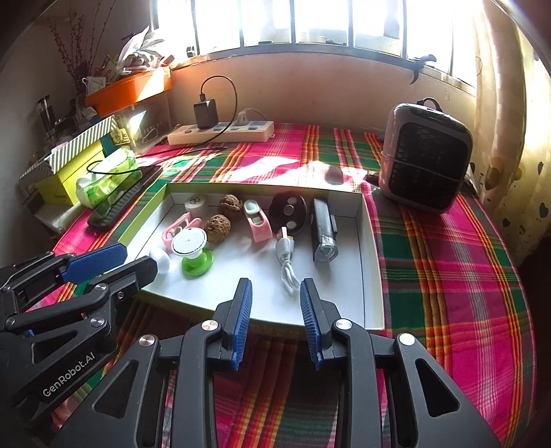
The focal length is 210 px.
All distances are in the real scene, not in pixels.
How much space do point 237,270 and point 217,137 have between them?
33.8 centimetres

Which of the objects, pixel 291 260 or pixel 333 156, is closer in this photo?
pixel 291 260

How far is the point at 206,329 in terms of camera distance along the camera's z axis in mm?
75

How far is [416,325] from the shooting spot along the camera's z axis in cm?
14.0

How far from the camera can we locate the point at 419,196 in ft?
0.722

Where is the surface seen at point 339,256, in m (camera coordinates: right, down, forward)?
(0.063, 0.024, 0.197)

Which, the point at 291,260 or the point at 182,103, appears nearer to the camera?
the point at 291,260

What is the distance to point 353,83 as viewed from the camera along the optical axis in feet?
1.300

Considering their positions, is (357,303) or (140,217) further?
(140,217)

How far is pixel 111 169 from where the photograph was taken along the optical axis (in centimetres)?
30.3

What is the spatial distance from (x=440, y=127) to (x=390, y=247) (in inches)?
6.00

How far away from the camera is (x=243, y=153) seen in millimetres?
369

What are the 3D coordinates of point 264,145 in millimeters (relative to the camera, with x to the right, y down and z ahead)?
(-18, -168, 391)

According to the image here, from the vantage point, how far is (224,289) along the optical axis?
17.8cm

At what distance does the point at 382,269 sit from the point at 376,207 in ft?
0.315

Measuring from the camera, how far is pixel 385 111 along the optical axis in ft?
1.361

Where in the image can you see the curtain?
(509, 103)

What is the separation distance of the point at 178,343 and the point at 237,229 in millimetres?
164
